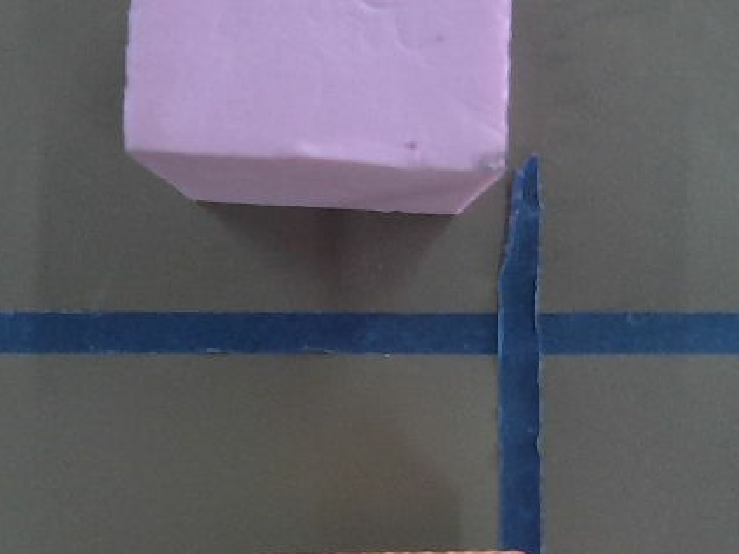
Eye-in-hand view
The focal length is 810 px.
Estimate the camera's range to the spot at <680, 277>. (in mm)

191 millimeters

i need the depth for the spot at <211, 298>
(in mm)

188 millimeters

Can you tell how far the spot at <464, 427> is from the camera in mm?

188 millimeters

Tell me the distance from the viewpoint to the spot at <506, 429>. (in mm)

188 millimeters

